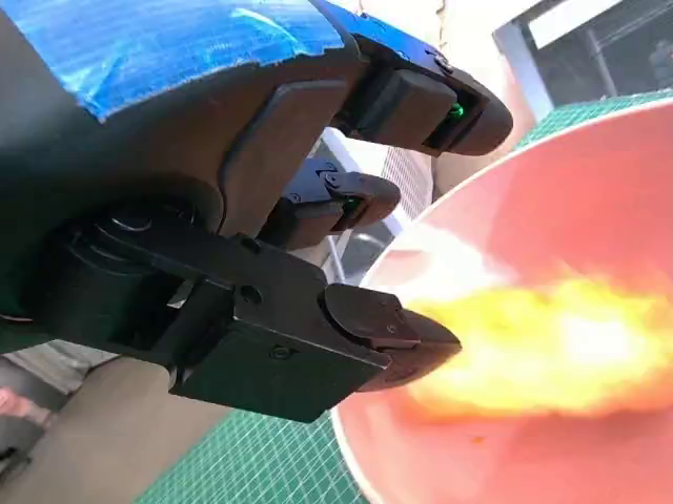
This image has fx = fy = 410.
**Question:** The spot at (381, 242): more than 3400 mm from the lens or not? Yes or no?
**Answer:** no

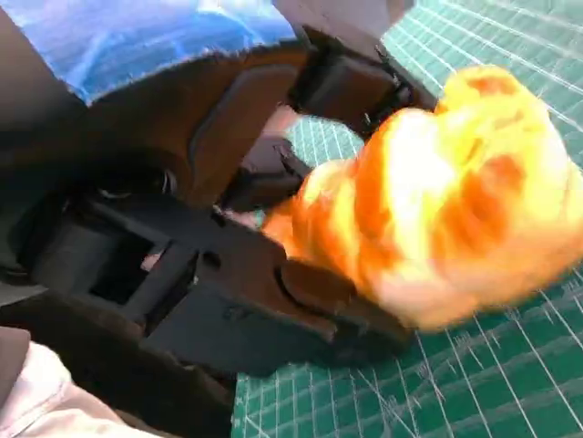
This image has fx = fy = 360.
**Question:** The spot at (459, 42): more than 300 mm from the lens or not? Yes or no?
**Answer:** no

